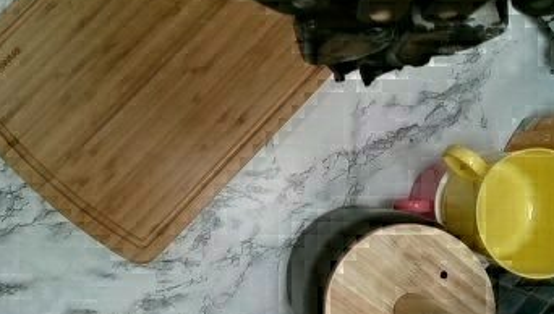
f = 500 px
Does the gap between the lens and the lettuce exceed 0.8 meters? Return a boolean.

I can't see the lettuce here.

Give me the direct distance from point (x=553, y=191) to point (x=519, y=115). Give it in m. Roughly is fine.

0.16 meters

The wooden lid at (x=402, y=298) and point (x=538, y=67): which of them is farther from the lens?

The farther one is point (x=538, y=67).

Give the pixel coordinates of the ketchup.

I don't see any ketchup in this image.

